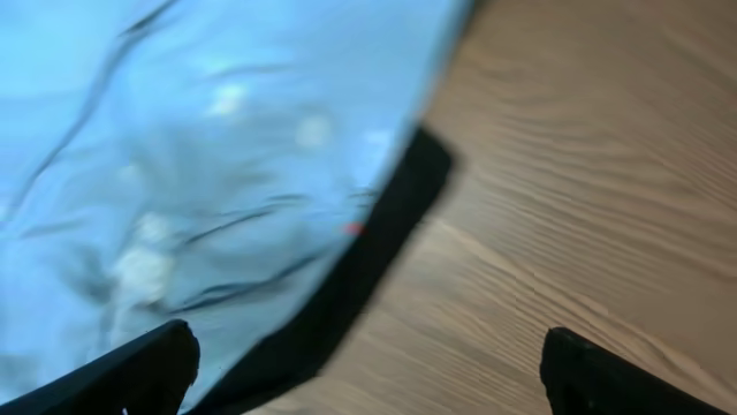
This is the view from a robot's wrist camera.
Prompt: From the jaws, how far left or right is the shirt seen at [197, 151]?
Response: left by 4.3 in

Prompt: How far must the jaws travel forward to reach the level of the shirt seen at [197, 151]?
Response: about 6.1 in

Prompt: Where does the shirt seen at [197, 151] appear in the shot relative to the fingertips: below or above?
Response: above

